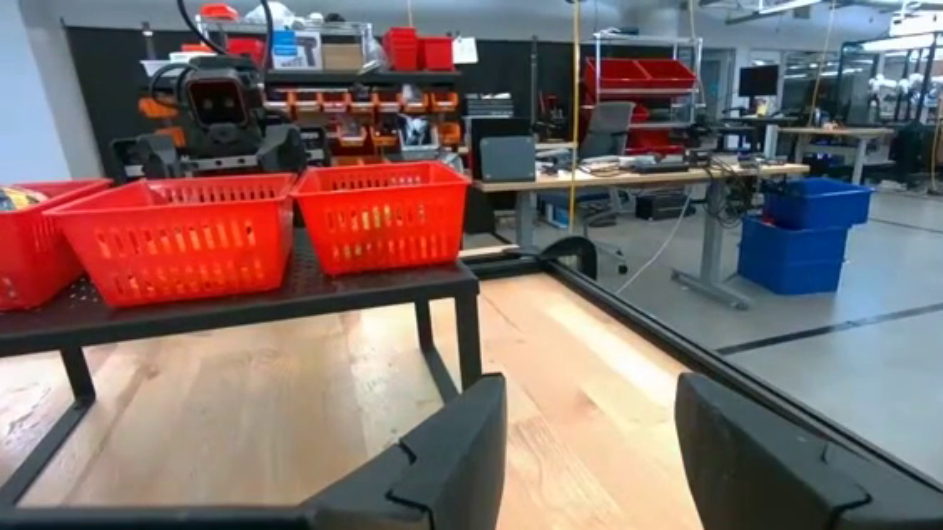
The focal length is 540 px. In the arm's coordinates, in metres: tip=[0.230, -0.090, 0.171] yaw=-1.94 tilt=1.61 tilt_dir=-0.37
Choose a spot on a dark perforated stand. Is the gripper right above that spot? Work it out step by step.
Dark perforated stand: pixel (76, 323)
Where the gripper would land: below the image
Gap right in the image ≈ -0.256 m
Gap up in the image ≈ 0.167 m
Image right, in the arm's axes = (cos(yaw), sin(yaw)) = (cos(-1.94), sin(-1.94)) = (-0.361, -0.933)
Image up, in the arm's axes = (-sin(yaw), cos(yaw)) = (0.933, -0.361)
Move = gap right * image right + gap up * image up = -0.256 * (-0.361, -0.933) + 0.167 * (0.933, -0.361) = (0.248, 0.179) m
Target = tip + move = (0.230, -0.090) + (0.248, 0.179) = (0.478, 0.089) m
Distance to move = sqrt(0.248^2 + 0.179^2) = 0.306 m
Lined up (within 0.02 m)? 0.306 >= 0.02, so no
